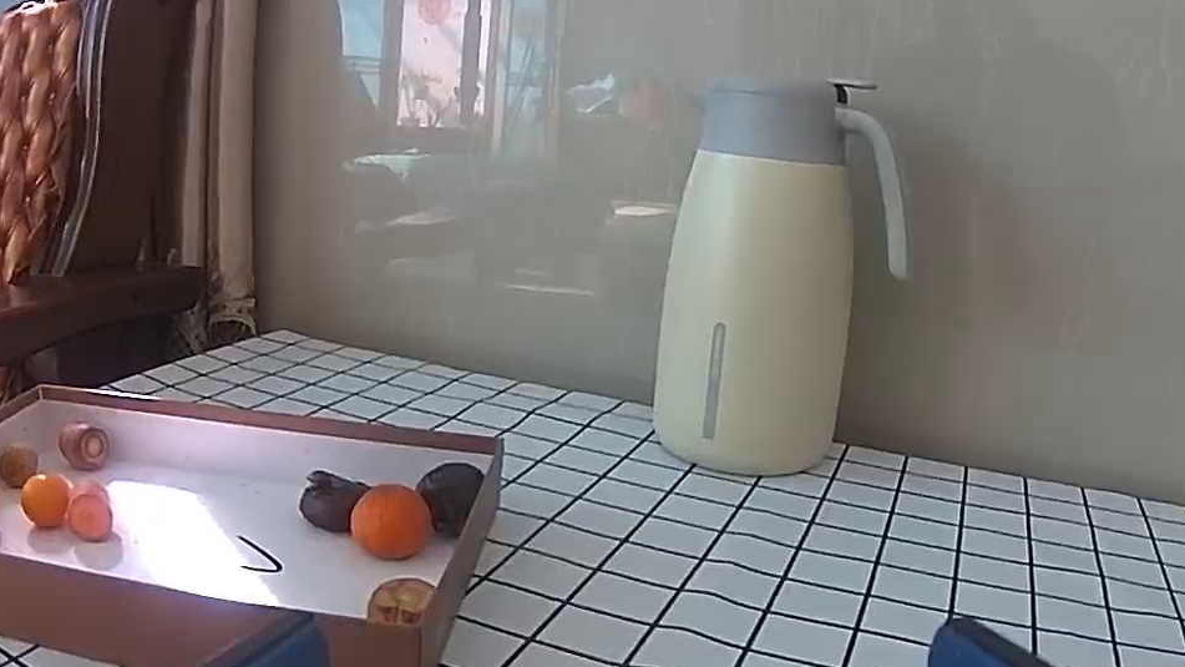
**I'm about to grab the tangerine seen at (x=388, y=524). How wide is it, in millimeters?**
41 millimeters.

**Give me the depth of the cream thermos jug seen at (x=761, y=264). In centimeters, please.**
59.4 centimeters.

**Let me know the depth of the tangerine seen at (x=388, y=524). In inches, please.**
18.4 inches.

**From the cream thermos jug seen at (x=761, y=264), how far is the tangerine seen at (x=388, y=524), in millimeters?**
289 millimeters.

